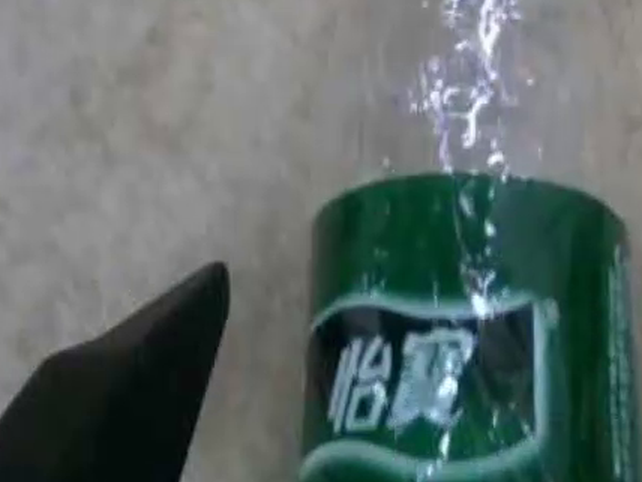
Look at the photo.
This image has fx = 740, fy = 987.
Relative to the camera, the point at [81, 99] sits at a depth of 18.8 cm.
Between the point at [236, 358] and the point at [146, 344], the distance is 6.4 cm.
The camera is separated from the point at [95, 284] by 17.8 cm.
